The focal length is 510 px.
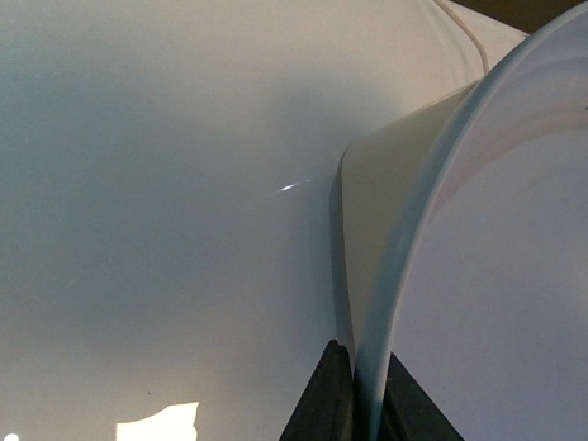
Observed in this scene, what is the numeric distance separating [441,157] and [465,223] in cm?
4.6

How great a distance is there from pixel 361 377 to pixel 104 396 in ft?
0.951

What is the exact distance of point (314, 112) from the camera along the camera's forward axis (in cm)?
46.8

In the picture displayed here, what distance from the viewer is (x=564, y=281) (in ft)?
0.478

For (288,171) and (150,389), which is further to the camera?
(288,171)

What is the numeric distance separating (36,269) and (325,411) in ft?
0.981

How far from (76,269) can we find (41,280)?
0.073 ft

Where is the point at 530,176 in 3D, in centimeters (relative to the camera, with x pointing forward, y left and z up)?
(13.7, -6.5, 1.2)

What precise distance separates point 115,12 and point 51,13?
0.151 ft

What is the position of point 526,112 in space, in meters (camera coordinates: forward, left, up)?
(0.128, -0.059, 0.027)

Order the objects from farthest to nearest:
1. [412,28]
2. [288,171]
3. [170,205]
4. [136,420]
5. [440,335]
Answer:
[412,28], [288,171], [170,205], [136,420], [440,335]

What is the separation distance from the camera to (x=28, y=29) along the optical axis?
35.5 centimetres

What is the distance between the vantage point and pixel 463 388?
125 mm

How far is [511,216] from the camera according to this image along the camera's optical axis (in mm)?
134

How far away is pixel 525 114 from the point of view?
128mm

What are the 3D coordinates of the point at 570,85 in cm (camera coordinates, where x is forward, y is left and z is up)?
(13.2, -7.3, 3.6)

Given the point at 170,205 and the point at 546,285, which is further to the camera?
the point at 170,205

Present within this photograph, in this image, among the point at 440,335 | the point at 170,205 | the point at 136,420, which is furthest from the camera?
the point at 170,205

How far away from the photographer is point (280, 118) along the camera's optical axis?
0.448 metres

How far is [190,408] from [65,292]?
0.117 metres

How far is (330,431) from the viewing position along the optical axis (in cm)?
7.2

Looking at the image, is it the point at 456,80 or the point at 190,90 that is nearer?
the point at 190,90

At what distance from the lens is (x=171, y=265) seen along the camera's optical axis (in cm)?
36.9
